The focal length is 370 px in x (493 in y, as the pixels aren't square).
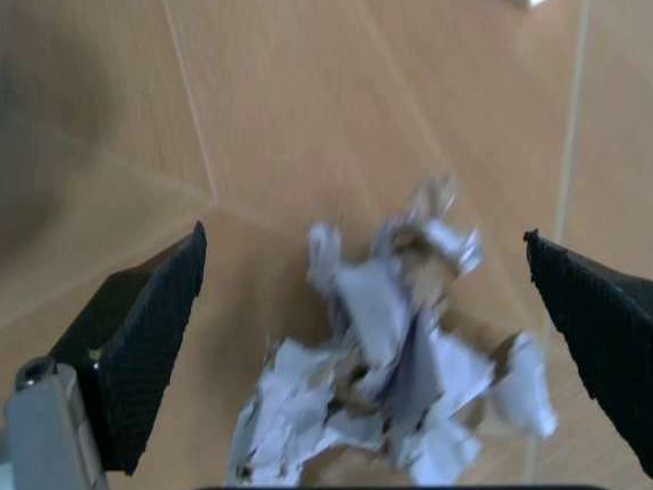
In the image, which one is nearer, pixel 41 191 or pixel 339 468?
pixel 339 468

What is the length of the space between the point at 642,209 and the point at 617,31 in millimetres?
106

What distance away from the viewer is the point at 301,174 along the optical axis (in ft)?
0.857

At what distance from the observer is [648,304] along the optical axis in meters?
0.080

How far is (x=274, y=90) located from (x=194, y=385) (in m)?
0.167

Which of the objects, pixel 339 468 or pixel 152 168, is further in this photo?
pixel 152 168

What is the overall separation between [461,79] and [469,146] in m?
0.042

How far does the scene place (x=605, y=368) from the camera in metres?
0.089

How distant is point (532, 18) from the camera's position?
0.907 ft

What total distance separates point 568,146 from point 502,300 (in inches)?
3.69

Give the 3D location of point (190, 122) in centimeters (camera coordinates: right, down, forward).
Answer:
(-10.1, -6.8, 27.5)

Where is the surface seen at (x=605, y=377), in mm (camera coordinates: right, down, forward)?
(67, 24, 90)

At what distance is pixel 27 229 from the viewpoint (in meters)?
0.258

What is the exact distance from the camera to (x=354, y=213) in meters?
0.249

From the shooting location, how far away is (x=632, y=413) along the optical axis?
0.268ft

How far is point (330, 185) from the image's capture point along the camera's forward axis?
0.842 feet

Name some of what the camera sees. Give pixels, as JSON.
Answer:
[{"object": "crumpled paper wad", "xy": [386, 361]}]
